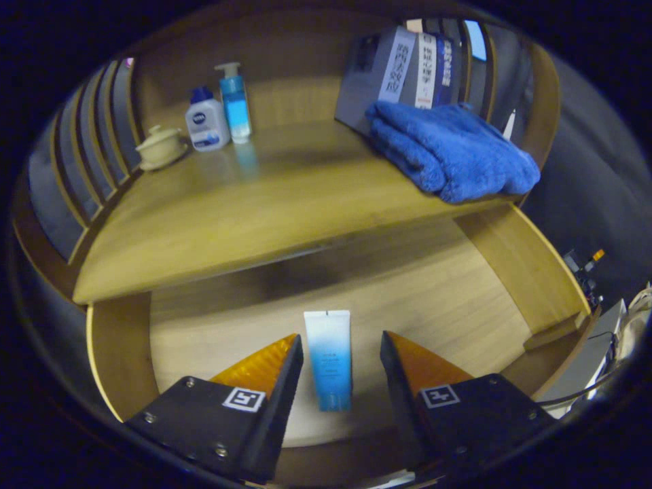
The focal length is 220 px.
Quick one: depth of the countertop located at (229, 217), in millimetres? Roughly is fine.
170 millimetres

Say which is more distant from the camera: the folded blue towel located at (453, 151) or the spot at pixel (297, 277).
the spot at pixel (297, 277)

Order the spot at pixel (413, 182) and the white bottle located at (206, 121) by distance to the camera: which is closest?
the spot at pixel (413, 182)

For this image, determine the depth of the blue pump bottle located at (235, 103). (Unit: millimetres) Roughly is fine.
259 millimetres

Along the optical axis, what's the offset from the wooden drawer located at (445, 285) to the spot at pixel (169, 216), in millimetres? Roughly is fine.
-69 millimetres

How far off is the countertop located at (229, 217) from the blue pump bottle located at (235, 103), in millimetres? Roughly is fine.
255 millimetres

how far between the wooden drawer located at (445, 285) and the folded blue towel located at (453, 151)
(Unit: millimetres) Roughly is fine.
186 millimetres

